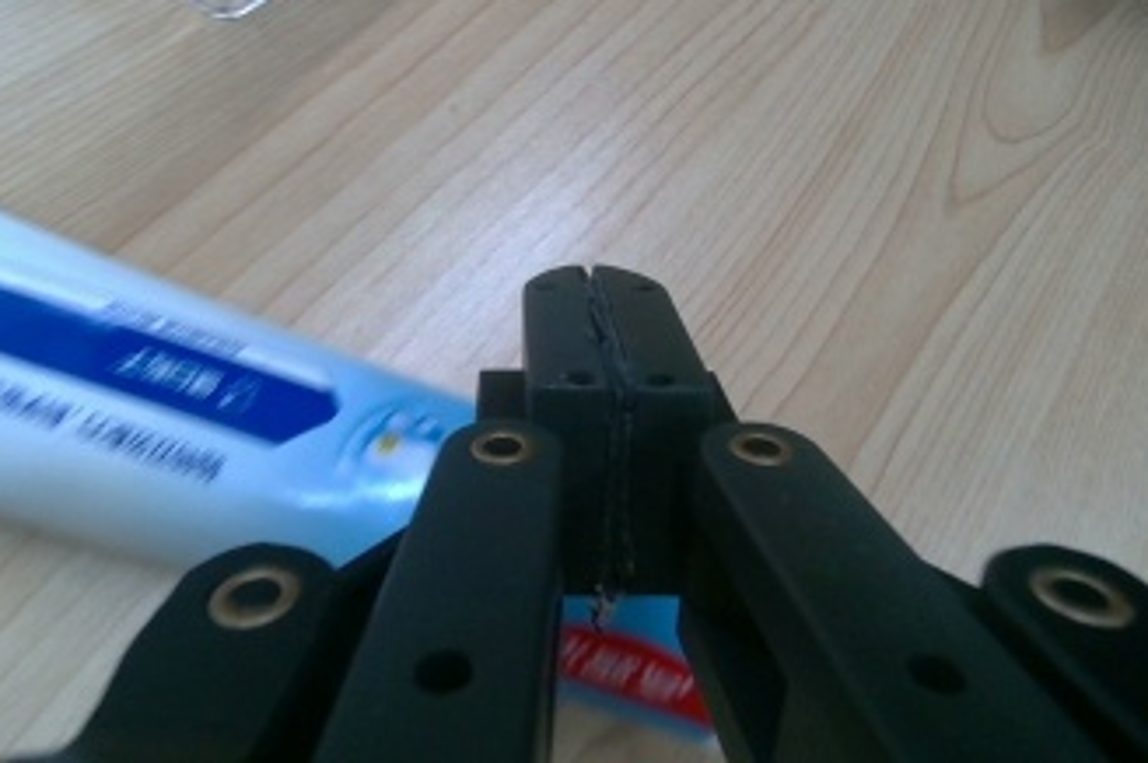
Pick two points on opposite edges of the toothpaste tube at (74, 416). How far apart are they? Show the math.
Real span ≈ 4.2 cm
Opposite edges: (30, 523), (136, 271)
Span in the image = √((136 - 30)² + (523 - 271)²) = 273 px
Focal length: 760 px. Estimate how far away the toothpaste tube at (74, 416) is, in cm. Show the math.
Distance = focal length · real span / span in the image = 760 · 4.2 / 273 = 11.7 cm
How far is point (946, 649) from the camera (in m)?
0.052
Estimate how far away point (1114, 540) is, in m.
0.153
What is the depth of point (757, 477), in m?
0.072
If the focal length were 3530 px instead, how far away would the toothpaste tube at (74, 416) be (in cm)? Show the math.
Distance = focal length · real span / span in the image = 3530 · 4.2 / 273 = 54.3 cm
